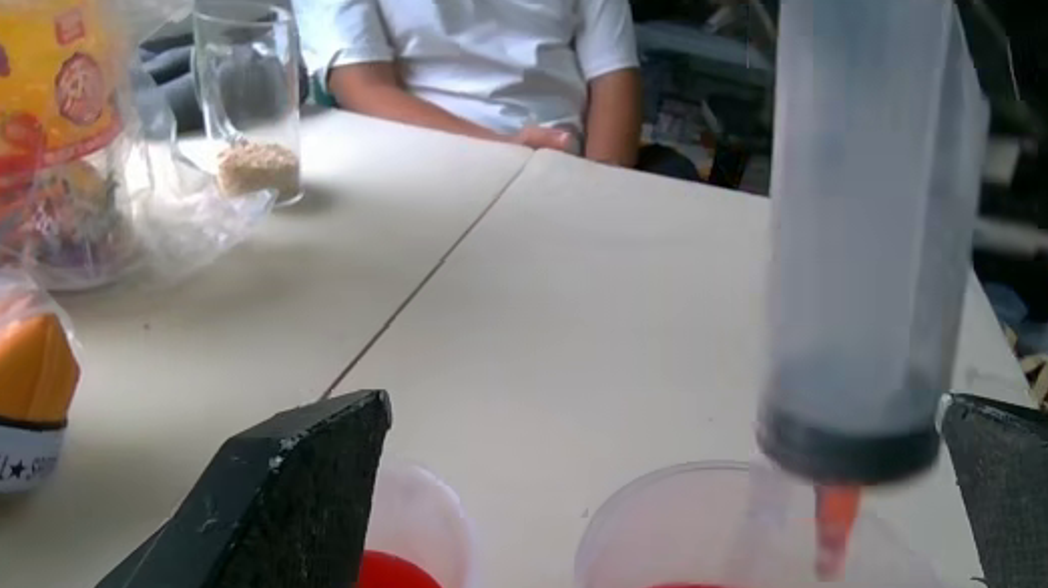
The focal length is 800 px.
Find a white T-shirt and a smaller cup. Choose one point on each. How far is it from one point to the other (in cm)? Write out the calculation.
White T-shirt: pixel (500, 37), depth ~ 93.4 cm
Smaller cup: pixel (247, 41), depth ~ 49.6 cm
Gap across the image ~ 21.3 cm
Depth gap = 93.4 - 49.6 = 43.8 cm
Distance = sqrt(gap across the image**2 + depth gap**2) = sqrt(21.3**2 + 43.8**2) = 48.7 cm
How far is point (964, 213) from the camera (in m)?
0.140
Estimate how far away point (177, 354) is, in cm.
39.4
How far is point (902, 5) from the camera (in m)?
0.126
